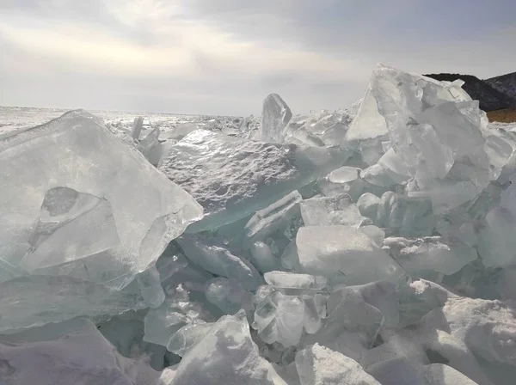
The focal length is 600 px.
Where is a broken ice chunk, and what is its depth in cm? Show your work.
Pixel: (241, 173)
Edges: (165, 174), (340, 164)
Apparent span = sqrt((340 - 165)^2 + (174 - 164)^2) = 175 px
Actual span: about 110.0 cm
Depth = focal length * actual span / apparent span = 600 * 110.0 / 175 = 377.1 cm
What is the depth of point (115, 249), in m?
2.722
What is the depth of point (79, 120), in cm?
275.5
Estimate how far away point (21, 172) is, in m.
2.615
